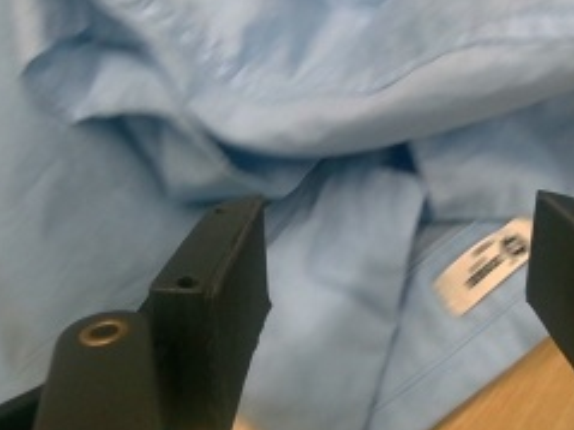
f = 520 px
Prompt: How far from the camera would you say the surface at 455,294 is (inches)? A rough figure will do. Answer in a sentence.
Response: Its depth is about 6 in.

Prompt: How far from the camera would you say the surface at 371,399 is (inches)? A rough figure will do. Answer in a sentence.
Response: Its depth is about 5 in.

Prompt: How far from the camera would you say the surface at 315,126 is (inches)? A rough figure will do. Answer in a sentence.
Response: Its depth is about 5 in.

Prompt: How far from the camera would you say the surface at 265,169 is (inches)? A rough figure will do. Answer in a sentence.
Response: Its depth is about 5 in.

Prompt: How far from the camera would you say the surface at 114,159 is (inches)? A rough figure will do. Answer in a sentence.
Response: Its depth is about 6 in.

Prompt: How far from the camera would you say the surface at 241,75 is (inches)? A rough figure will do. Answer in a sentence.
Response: Its depth is about 6 in.

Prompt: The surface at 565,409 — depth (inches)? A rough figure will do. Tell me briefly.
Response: Around 5 in.

